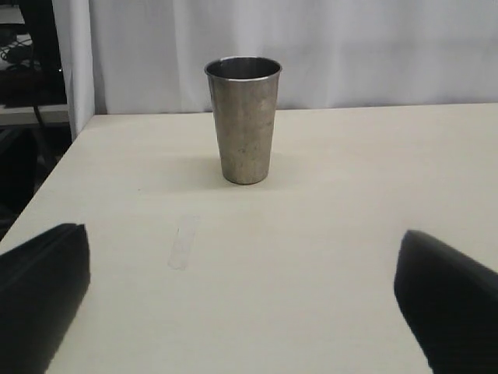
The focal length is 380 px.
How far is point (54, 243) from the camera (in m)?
0.088
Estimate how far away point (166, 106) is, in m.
0.670
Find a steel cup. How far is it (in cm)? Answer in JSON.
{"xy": [243, 117], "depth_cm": 42.6}
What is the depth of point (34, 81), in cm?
81.5
